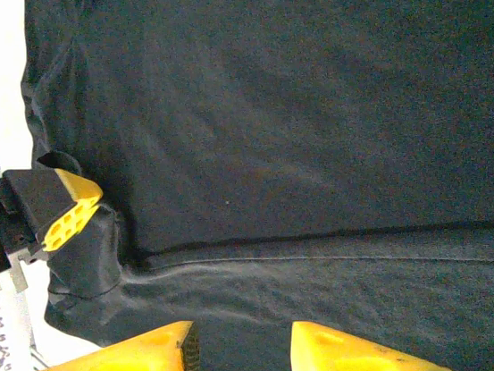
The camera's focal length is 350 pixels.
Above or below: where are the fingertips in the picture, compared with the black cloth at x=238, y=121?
below

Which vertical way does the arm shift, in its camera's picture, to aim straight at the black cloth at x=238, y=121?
up

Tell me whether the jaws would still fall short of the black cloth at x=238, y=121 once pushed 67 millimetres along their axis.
yes

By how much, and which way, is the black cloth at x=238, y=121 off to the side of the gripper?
2 millimetres to the left

